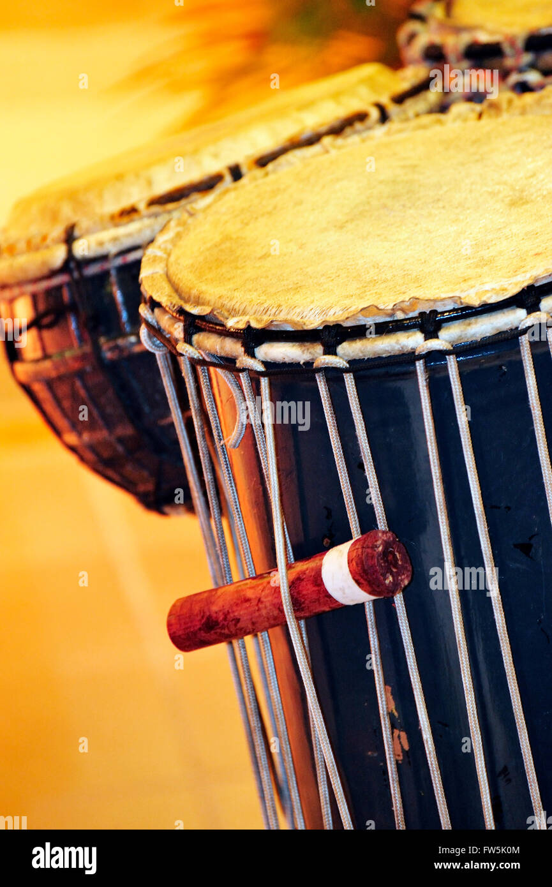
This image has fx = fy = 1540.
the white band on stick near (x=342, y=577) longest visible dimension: 3.7 centimetres
